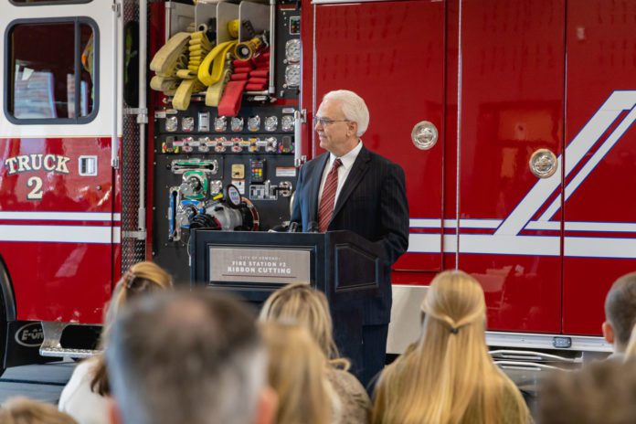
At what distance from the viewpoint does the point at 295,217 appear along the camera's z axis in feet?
33.0

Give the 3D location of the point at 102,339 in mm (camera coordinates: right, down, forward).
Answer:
(-718, 425, 6180)

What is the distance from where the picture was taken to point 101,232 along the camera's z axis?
13.0m

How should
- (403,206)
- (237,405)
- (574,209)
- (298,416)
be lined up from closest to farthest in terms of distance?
(237,405) < (298,416) < (403,206) < (574,209)

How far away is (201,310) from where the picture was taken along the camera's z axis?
8.04ft

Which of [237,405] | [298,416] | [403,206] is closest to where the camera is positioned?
[237,405]

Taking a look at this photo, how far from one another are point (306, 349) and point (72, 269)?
984 cm

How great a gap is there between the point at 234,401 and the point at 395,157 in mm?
9438

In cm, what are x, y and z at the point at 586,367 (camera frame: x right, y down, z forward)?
(38, 22, 265)

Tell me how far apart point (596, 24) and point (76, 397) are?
616cm

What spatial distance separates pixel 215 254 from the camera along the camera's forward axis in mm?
8336

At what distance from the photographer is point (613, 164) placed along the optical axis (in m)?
11.0

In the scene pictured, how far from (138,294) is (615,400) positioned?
3745 millimetres

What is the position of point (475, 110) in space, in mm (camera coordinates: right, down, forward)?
(981, -634, 11531)

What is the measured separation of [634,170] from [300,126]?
7.74 ft

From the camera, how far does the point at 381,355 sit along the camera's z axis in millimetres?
9250

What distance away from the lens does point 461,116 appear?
11594 millimetres

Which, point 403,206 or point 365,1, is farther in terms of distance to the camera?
point 365,1

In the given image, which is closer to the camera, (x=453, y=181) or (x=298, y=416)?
(x=298, y=416)

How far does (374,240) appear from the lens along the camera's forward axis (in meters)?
9.50

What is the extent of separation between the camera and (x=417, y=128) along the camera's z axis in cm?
1177

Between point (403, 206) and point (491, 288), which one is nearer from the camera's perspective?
point (403, 206)

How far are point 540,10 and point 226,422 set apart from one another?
30.1 ft
